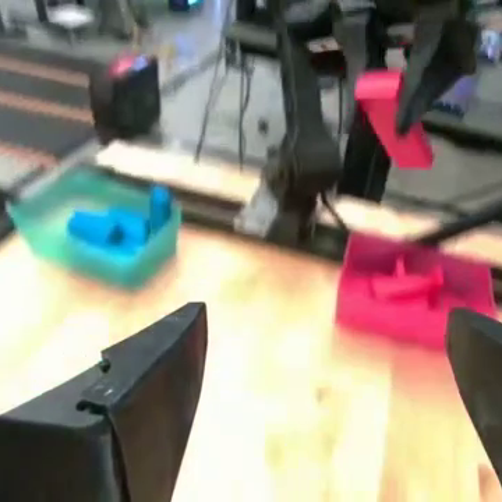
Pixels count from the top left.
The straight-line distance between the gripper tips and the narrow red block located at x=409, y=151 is 20.6 cm.
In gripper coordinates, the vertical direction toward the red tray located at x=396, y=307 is down.
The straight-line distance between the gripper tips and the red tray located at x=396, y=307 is 43.2 cm.
